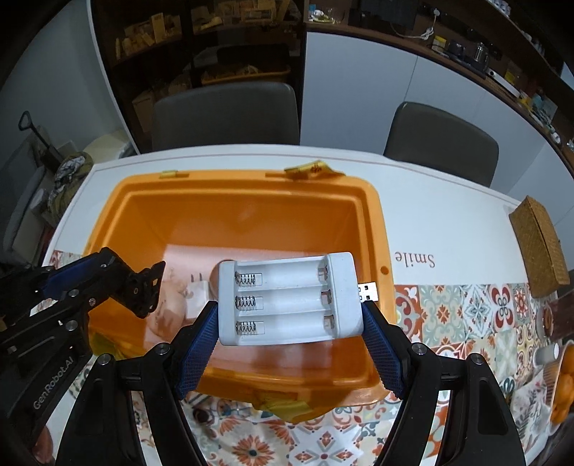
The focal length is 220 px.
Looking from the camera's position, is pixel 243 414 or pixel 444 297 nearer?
pixel 243 414

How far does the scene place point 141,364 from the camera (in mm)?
61

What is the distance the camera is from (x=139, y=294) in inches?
5.36

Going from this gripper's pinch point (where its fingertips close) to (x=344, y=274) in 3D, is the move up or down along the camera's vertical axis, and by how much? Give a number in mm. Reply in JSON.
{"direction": "up", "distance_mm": 22}

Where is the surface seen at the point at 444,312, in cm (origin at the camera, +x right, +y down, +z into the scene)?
(24.7, 10.5, 28.1)

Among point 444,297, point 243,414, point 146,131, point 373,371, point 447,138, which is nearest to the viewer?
point 373,371

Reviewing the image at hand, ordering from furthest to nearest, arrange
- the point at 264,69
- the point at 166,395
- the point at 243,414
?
1. the point at 264,69
2. the point at 243,414
3. the point at 166,395

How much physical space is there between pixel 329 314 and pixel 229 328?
0.05 m

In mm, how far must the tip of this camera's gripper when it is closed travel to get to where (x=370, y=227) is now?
100

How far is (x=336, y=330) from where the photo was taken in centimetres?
10.4

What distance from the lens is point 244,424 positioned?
0.21 m

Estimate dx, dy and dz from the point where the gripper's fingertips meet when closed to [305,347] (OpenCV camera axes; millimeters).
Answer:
(17, 87, 122)

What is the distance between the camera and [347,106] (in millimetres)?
686

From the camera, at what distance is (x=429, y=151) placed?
1.382 ft

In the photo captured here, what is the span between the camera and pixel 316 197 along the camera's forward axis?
21.0cm

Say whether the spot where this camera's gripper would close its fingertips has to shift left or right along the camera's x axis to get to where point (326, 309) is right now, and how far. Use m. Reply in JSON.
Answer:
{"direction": "right", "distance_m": 0.018}

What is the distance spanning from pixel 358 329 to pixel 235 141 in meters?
0.51

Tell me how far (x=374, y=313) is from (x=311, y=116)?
82.1 centimetres

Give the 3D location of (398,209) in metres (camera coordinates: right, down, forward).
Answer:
(0.201, -0.070, 0.373)

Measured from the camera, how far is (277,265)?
0.12m

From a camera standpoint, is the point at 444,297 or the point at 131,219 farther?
the point at 444,297

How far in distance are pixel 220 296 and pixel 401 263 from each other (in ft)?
0.99

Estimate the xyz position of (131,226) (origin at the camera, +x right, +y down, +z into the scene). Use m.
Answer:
(-0.196, -0.025, 0.220)

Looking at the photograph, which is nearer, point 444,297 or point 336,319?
point 336,319

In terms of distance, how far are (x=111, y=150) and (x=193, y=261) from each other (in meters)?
1.22

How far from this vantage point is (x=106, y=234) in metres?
0.18

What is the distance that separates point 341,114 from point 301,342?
84.5cm
